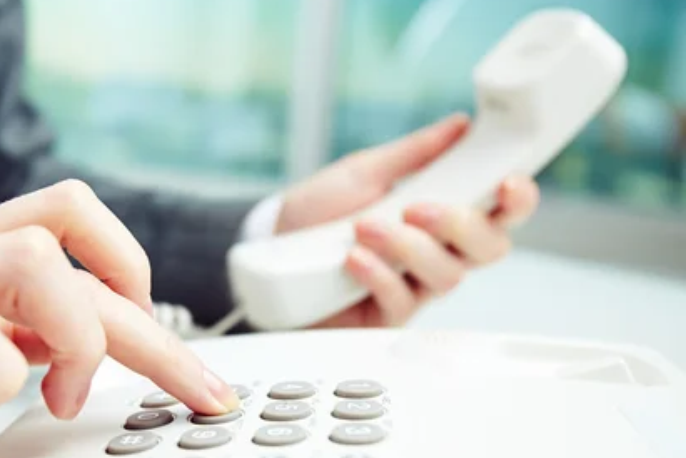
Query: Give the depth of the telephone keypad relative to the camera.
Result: Approx. 15.7 inches.
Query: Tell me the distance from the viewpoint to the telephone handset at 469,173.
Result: Approx. 24.7 inches.
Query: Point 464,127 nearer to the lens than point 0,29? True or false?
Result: True.
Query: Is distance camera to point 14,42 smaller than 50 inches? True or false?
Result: True.
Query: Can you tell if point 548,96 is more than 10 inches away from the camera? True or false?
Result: True.
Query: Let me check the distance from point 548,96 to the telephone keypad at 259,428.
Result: Approx. 10.8 inches.
